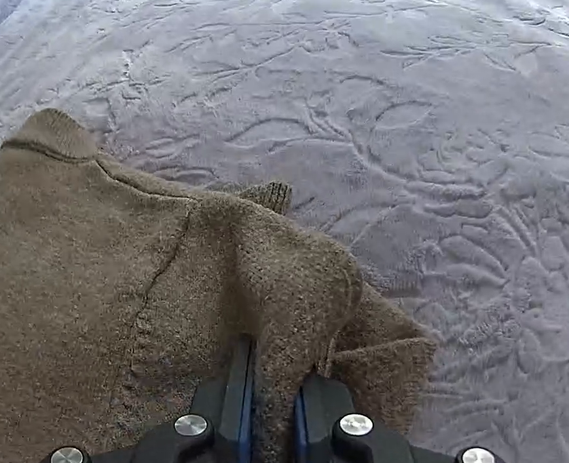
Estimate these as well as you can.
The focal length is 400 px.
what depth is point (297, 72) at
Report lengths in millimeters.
231 mm
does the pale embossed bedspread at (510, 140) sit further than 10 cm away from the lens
yep
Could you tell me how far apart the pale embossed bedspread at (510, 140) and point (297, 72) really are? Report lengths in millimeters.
129 mm
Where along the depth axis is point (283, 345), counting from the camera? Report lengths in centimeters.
10.2 cm
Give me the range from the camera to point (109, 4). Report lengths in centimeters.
40.1 cm
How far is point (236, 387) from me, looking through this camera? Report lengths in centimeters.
9.0 cm
